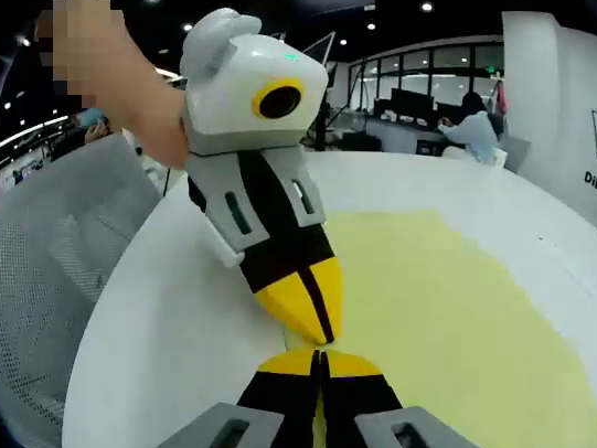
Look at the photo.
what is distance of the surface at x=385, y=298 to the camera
16 centimetres
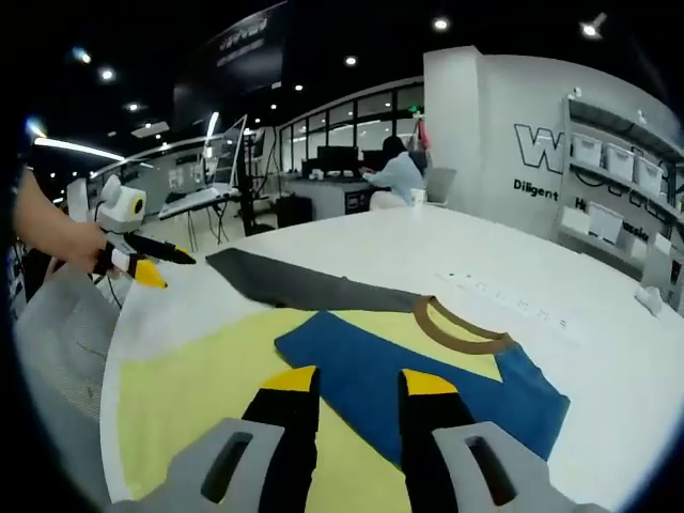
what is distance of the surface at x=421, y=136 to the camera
218 centimetres
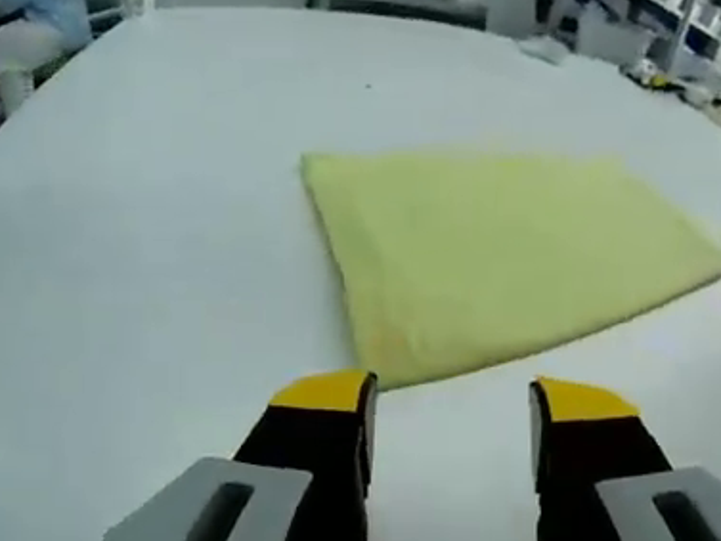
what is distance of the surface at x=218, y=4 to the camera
206 centimetres
